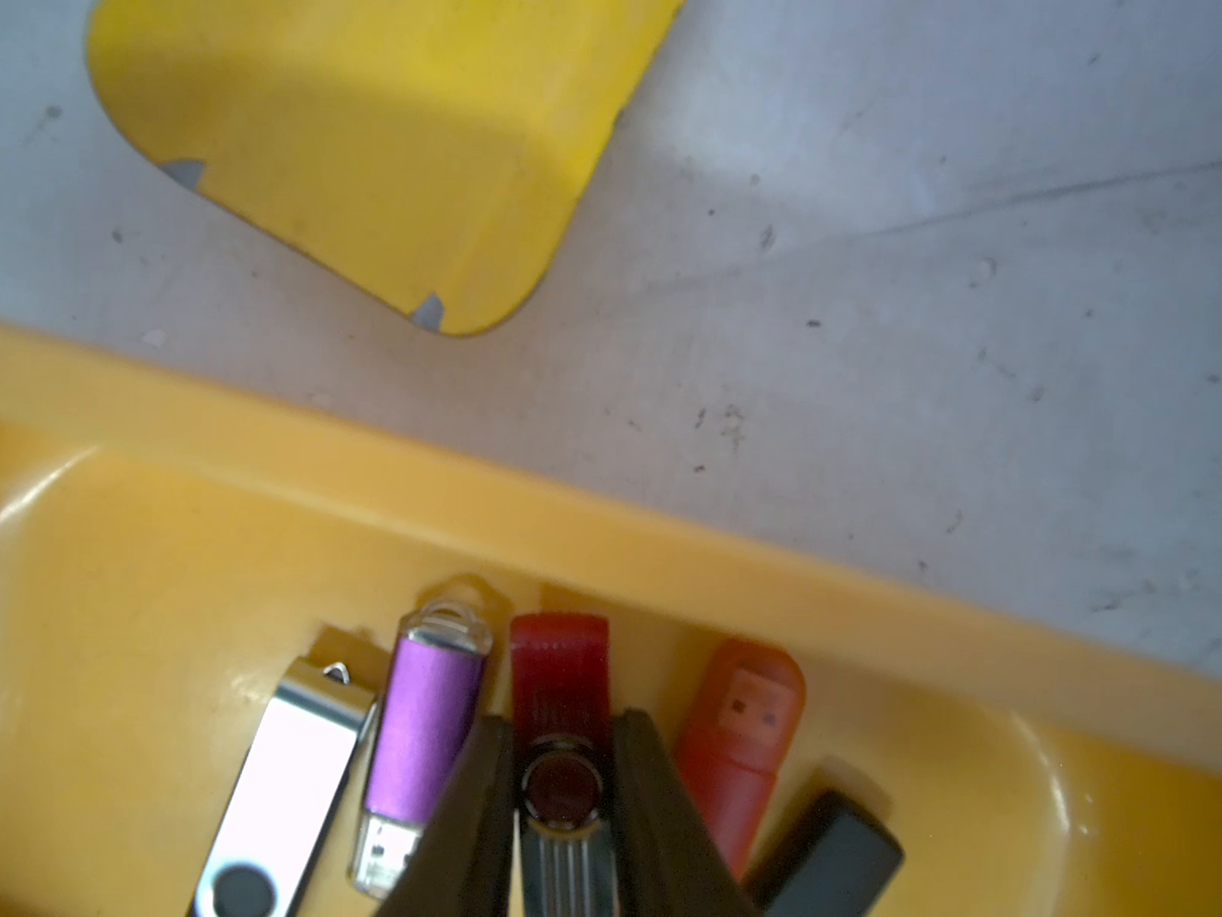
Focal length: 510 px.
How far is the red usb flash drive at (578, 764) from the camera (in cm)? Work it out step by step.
Actual size ≈ 1.5 cm
Edges: (518, 767), (611, 763)
Apparent size = √((611 - 518)² + (767 - 763)²) = 93 px
Distance = focal length · actual size / apparent size = 510 · 1.5 / 93 = 8.2 cm
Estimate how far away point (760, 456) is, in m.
0.101
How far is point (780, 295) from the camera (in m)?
0.098
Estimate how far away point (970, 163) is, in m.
0.096
